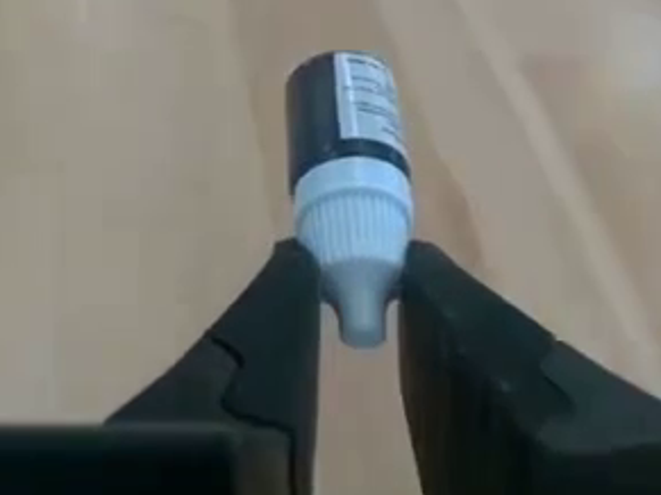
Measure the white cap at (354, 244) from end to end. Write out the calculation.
True span ≈ 2.6 cm
Edges: (354, 157), (354, 346)
Span in the image = 346 - 157 = 189 px
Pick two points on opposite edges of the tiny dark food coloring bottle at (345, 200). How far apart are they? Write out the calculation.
True span ≈ 1.7 cm
Edges: (294, 204), (410, 195)
Span in the image = √((410 - 294)² + (204 - 195)²) = 116 px
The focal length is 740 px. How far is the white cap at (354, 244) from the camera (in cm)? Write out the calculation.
Distance = focal length · true span / span in the image = 740 · 2.6 / 189 = 10.2 cm
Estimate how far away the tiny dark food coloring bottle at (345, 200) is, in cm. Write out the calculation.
Distance = focal length · true span / span in the image = 740 · 1.7 / 116 = 10.8 cm
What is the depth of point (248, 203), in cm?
16.7
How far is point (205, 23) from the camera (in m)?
0.200
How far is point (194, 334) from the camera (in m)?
0.143
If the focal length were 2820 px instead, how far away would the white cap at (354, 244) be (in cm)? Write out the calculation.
Distance = focal length · true span / span in the image = 2820 · 2.6 / 189 = 38.8 cm
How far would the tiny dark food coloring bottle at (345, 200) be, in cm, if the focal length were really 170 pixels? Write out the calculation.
Distance = focal length · true span / span in the image = 170 · 1.7 / 116 = 2.5 cm
